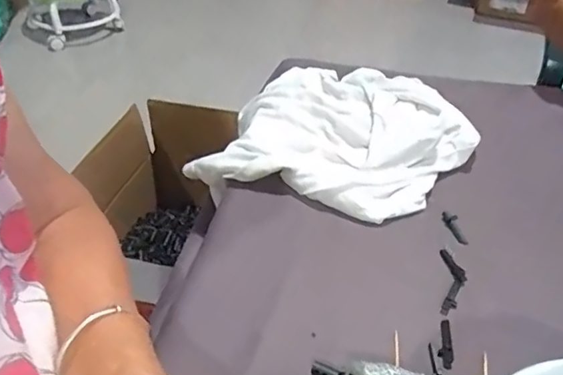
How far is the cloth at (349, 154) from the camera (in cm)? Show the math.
Endpoints: (184, 173), (479, 135)
Actual size: about 29.4 cm
Apparent size = sqrt((479 - 184)^2 + (173 - 135)^2) = 297 px
Focal length: about 530 px
Depth = focal length * actual size / apparent size = 530 * 29.4 / 297 = 52.5 cm
